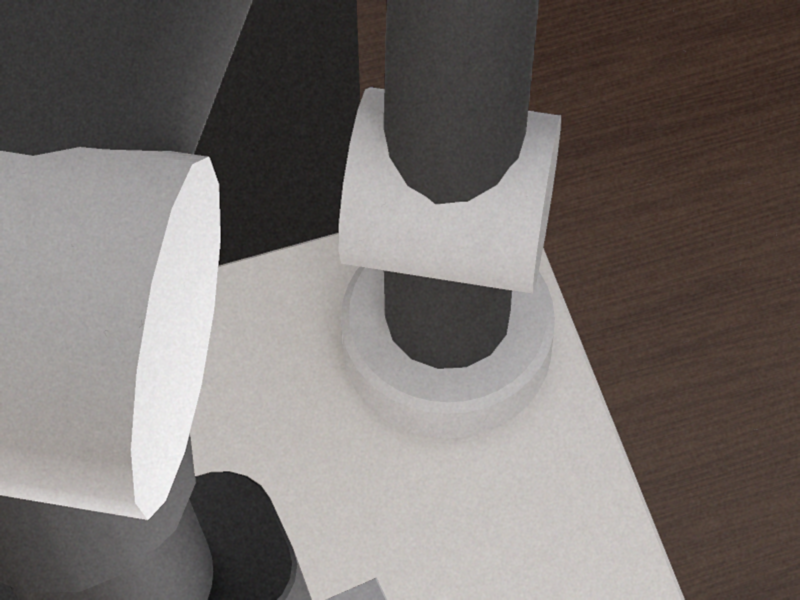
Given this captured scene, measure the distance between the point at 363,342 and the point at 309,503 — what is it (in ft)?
0.266

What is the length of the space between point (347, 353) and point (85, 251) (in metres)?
0.658

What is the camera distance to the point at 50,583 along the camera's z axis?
54.1cm

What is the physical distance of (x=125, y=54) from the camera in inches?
19.66

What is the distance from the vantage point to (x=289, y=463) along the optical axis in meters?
1.130

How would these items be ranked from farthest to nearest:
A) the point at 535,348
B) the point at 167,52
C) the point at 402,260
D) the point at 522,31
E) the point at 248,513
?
the point at 535,348
the point at 402,260
the point at 522,31
the point at 248,513
the point at 167,52

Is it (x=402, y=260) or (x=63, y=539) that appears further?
(x=402, y=260)

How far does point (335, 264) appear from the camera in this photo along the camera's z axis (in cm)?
118.3

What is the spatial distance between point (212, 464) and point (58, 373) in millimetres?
665

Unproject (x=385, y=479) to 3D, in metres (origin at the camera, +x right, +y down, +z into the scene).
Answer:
(-0.007, 0.086, 1.125)

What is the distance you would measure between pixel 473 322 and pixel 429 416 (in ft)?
0.195

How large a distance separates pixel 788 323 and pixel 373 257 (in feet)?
3.937

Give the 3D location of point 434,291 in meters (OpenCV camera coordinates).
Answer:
(0.015, -0.004, 1.050)

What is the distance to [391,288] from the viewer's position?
42.44 inches

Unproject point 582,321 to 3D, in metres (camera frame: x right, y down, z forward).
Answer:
(0.168, 0.020, 2.158)

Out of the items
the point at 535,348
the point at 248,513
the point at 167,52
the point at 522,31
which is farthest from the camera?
the point at 535,348

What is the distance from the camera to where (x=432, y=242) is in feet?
3.281

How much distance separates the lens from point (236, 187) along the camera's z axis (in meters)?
1.767

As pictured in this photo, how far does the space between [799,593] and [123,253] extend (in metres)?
1.629

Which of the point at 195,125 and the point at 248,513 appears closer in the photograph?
the point at 195,125

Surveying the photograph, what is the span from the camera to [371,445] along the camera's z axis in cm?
113.4

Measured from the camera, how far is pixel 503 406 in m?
1.117
